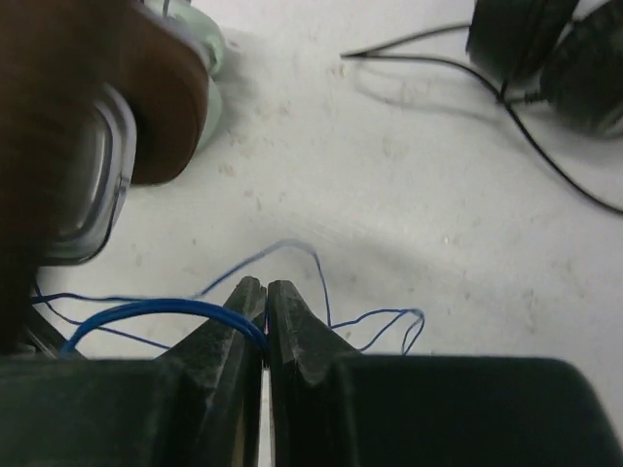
For the log: distance between the point at (492, 134) and the point at (274, 126) (m)? Leave out the unit. 0.181
What's the distance from my viewpoint to the point at (414, 194) (m)? Leave out the unit. 0.336
Let me know the depth of the point at (274, 126). Answer in m. Leave out the unit. 0.390
Can you tell how far the point at (456, 319) is from the camera (m)? Leave out the unit. 0.305
